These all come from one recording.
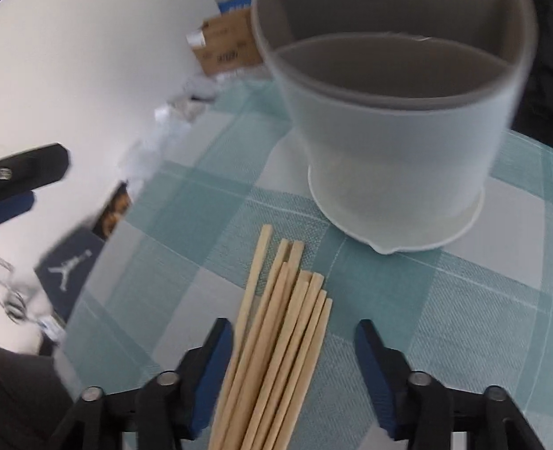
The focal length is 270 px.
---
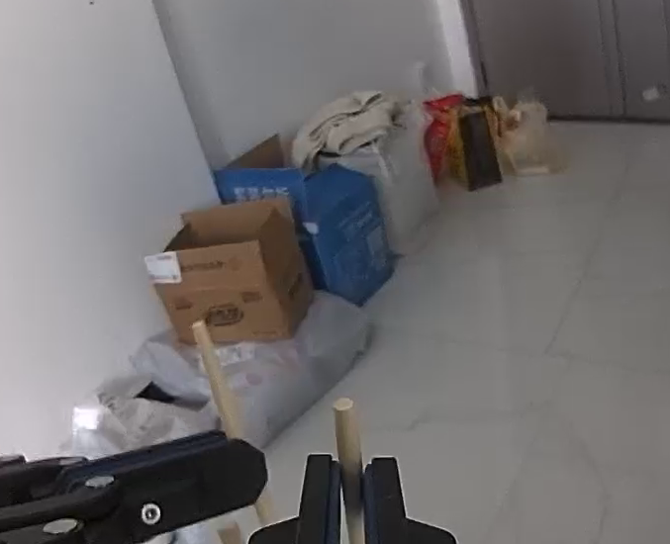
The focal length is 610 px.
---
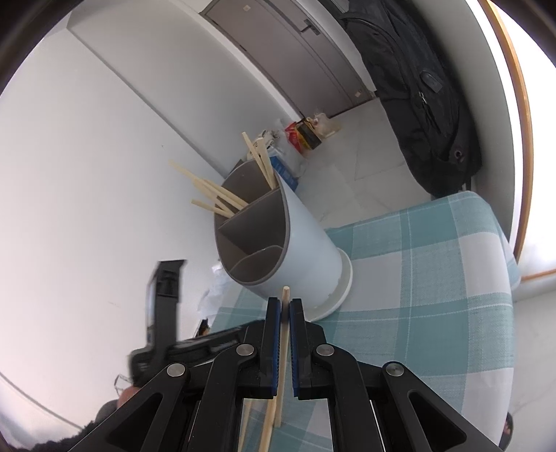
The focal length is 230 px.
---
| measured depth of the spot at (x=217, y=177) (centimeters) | 141 |
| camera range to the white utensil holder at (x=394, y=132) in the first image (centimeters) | 8 |
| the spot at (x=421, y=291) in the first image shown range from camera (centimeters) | 13 |
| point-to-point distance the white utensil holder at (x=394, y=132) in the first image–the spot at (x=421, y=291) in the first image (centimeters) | 10 |
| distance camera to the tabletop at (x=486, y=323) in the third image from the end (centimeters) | 11 |
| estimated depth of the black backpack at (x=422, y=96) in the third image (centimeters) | 25 |
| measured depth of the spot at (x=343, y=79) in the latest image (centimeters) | 191 |
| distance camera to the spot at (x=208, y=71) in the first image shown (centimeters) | 98 |
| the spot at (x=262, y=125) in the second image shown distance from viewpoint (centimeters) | 152 |
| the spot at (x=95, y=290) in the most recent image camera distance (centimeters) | 73 |
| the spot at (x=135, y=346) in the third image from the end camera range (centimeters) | 16 |
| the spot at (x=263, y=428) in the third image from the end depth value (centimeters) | 11 |
